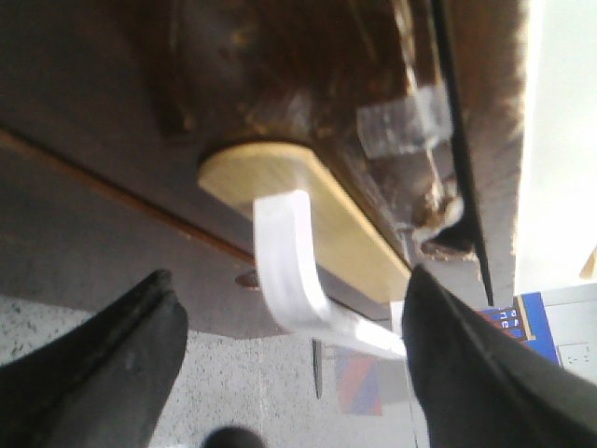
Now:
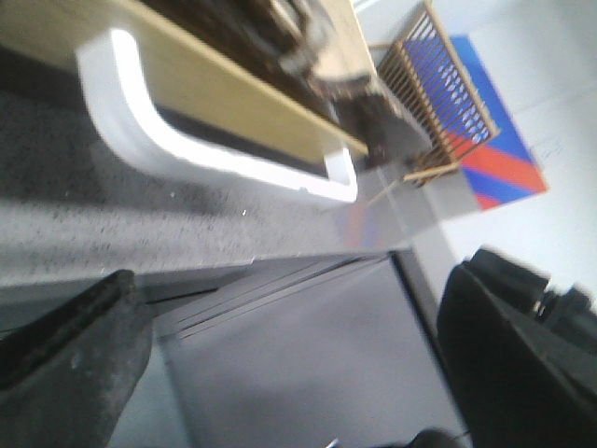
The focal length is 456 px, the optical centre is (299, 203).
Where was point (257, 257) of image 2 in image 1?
out of view
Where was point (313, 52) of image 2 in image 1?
moved
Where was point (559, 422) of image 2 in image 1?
on the gripper
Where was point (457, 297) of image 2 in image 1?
on the gripper
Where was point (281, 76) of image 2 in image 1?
moved
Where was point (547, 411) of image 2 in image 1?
on the gripper
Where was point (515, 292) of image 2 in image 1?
out of view
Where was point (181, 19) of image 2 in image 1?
moved
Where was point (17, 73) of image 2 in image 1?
moved
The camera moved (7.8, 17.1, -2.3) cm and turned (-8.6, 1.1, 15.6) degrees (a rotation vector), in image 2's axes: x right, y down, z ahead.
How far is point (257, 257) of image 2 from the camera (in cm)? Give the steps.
In image 1: out of view, so can't triangulate
Estimated depth ≈ 40.9 cm
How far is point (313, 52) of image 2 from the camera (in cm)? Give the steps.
In image 1: it moved, so can't triangulate
Estimated depth ≈ 14.0 cm
